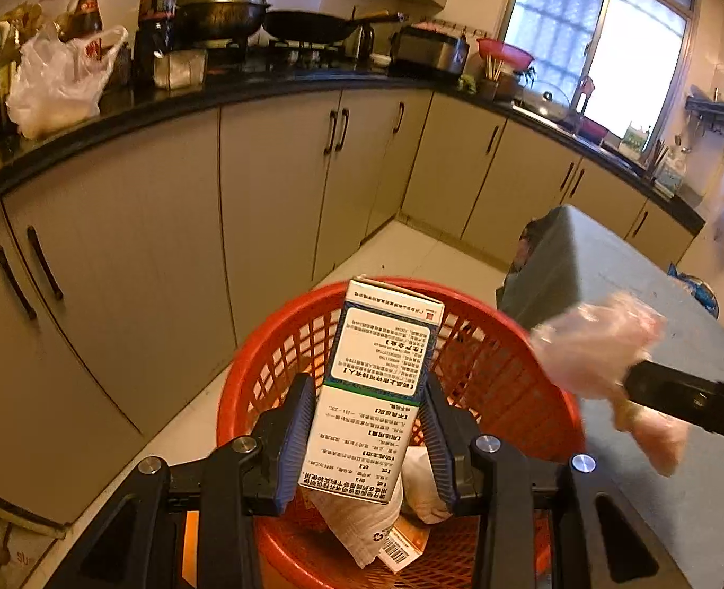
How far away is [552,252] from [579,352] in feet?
1.27

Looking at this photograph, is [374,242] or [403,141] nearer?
[403,141]

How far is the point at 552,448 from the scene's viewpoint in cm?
16.4

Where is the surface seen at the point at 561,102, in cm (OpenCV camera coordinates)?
(113.0, -110.2, 136.3)

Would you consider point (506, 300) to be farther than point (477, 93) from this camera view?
No

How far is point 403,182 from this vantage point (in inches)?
59.56

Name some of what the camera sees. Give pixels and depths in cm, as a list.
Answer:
- red basket (518, 363): 20.7 cm

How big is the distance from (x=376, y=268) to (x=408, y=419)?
4.316ft

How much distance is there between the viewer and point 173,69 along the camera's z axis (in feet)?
1.22

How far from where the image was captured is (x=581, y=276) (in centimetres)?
30.5

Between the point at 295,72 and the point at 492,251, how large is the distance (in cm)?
126.5

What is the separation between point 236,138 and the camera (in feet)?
1.74

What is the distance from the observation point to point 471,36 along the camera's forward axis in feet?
4.48

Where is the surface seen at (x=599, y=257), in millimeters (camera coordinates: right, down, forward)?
(327, -52, 361)

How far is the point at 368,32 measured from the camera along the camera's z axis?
1169mm

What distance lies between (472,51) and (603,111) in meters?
0.84

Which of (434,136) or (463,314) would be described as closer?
(463,314)

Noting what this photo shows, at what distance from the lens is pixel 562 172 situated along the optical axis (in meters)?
1.15
